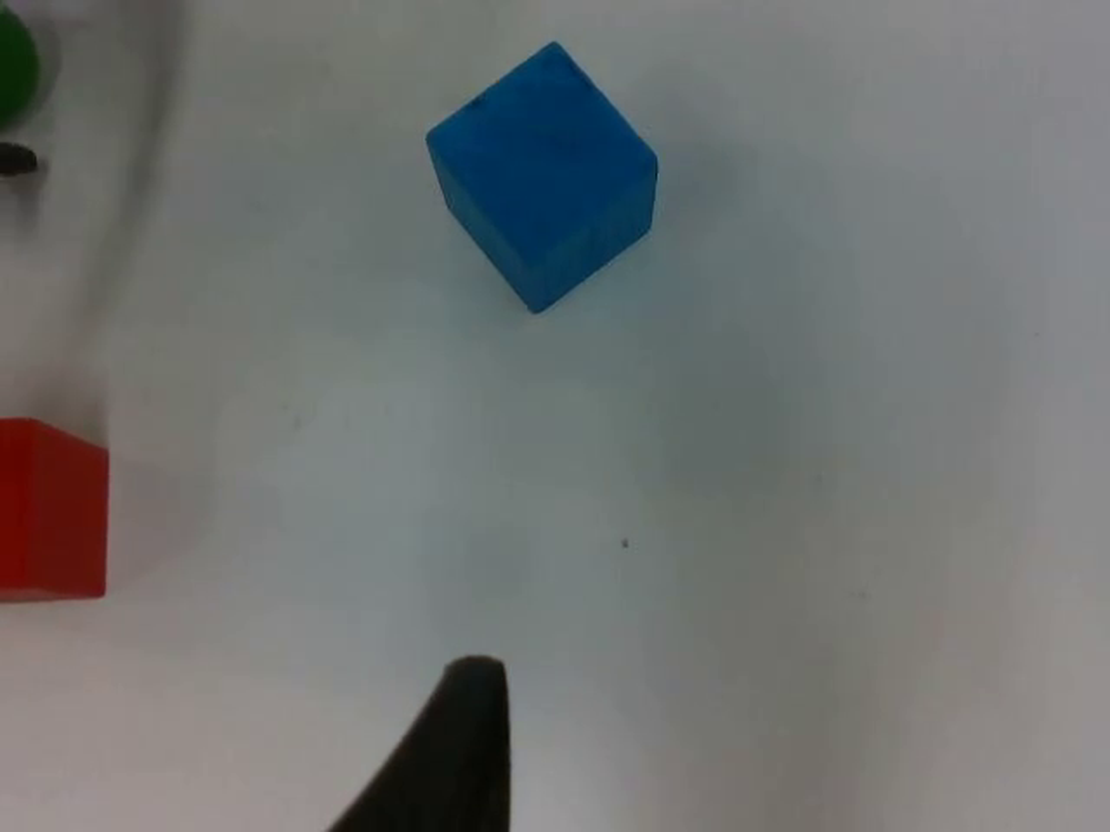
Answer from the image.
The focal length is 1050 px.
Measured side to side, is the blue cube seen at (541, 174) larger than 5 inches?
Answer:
No.
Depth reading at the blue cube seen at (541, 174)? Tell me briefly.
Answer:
12.0 inches.
